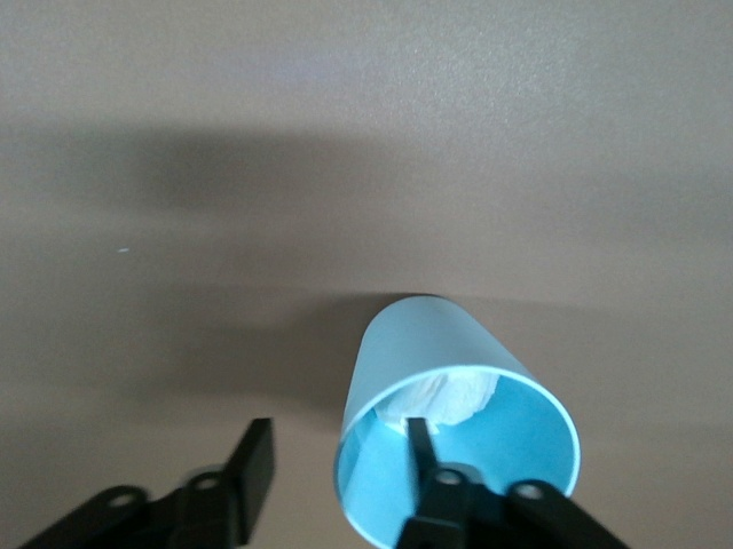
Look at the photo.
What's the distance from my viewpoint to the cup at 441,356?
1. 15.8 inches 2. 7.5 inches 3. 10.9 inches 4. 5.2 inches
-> 4
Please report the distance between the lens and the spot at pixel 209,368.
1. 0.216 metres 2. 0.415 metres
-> 1
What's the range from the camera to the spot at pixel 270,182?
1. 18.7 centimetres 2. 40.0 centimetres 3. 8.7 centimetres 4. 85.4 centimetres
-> 1
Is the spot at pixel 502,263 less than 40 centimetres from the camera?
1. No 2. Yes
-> 2
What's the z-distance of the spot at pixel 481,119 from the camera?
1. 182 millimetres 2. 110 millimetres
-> 1
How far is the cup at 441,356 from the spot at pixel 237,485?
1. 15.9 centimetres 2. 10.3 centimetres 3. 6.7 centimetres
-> 3
